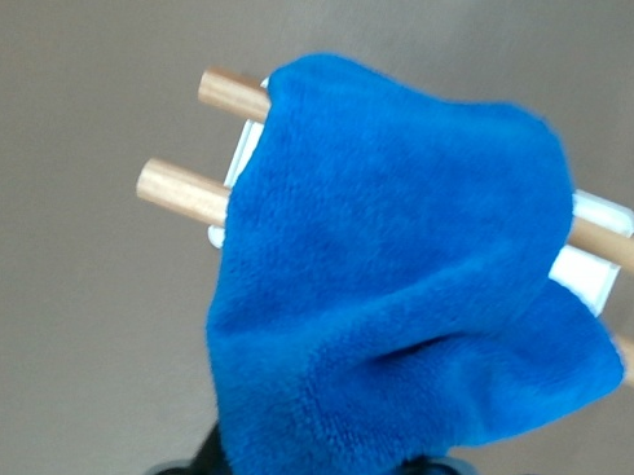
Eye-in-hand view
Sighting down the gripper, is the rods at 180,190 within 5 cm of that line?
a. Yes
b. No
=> b
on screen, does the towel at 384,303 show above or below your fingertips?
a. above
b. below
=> a
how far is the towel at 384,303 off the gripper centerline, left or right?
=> Right: 0.019 m
